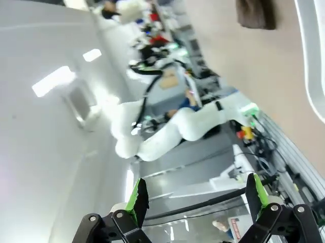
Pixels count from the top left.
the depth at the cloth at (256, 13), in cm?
24.2
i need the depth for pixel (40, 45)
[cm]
209.9
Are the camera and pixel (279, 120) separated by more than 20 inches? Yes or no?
No
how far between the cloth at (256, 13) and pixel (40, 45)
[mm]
2824
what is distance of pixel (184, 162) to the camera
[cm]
354.3
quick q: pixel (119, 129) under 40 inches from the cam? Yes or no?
Yes
